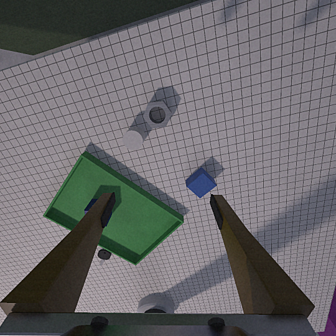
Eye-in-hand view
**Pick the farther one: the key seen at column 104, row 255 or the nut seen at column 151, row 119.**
the key

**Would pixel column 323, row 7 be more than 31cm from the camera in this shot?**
no

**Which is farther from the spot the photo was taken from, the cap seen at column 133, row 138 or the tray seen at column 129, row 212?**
the tray

